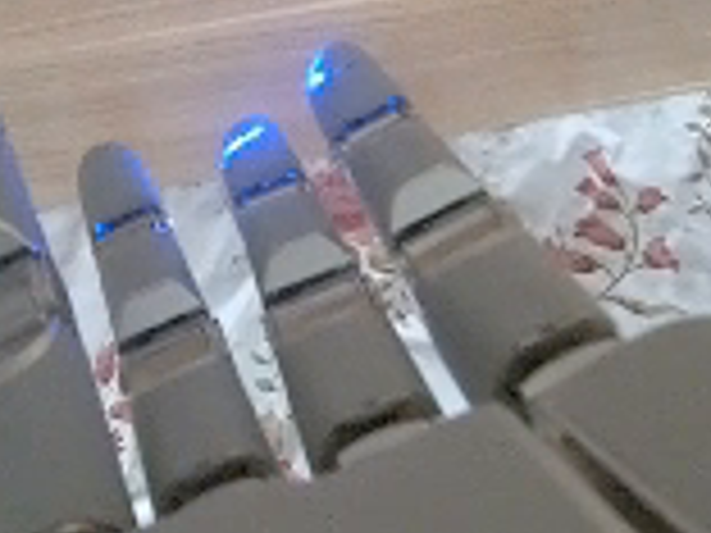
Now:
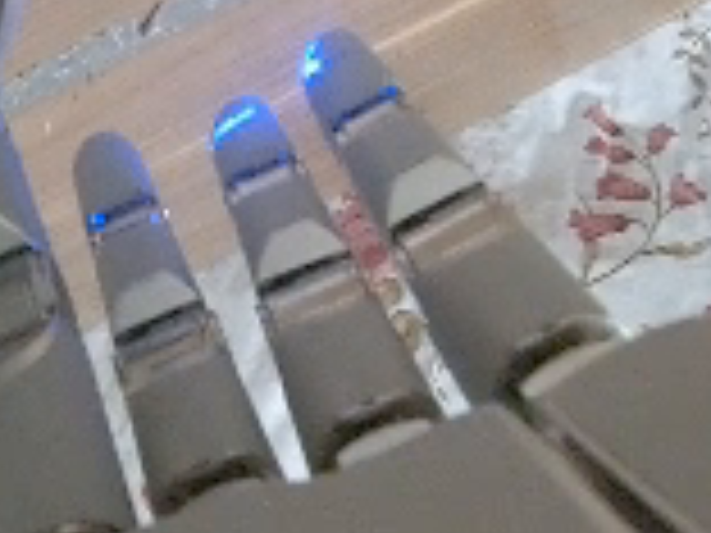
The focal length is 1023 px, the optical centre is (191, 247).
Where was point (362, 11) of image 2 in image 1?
out of view
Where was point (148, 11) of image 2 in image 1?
out of view
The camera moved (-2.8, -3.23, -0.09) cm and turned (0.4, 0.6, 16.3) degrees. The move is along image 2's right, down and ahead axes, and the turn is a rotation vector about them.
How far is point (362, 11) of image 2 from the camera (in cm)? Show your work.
Same point in image 1: out of view, so can't triangulate
Estimated depth ~ 34.6 cm
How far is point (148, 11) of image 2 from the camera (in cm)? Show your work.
Same point in image 1: out of view, so can't triangulate
Estimated depth ~ 27.7 cm
